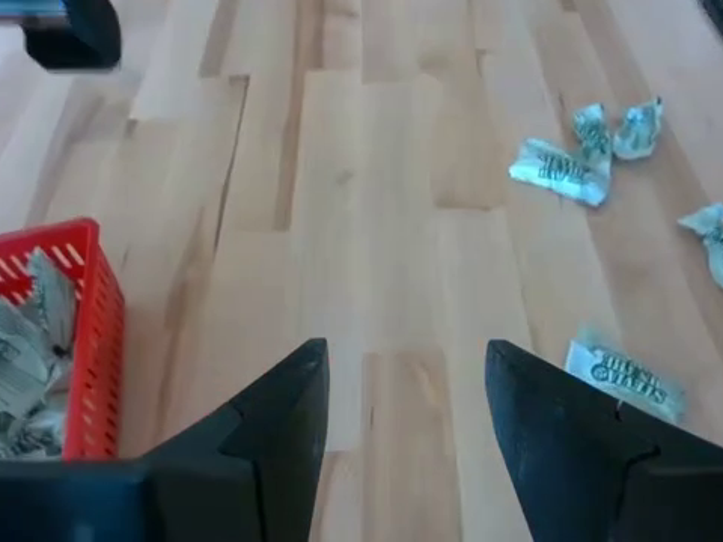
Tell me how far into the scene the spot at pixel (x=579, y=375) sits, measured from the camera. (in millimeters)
about 232 millimeters
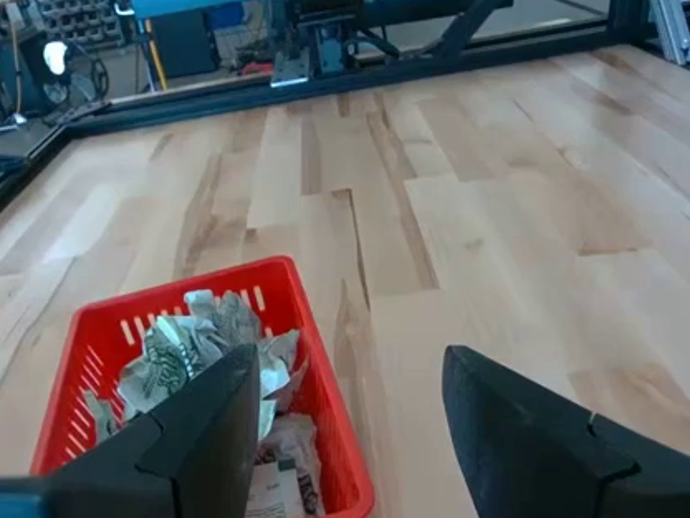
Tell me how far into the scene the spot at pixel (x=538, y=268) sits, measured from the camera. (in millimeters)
about 269 millimeters
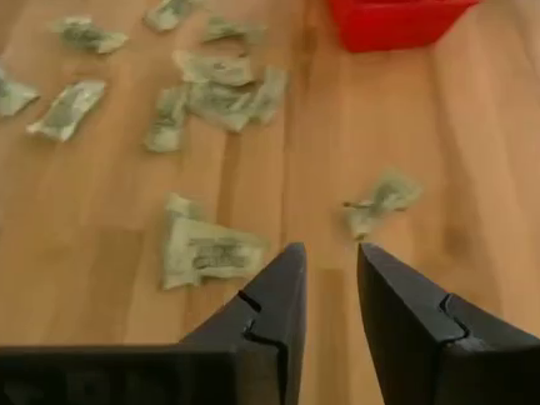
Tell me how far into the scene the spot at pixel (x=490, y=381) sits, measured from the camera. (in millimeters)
about 48 millimeters
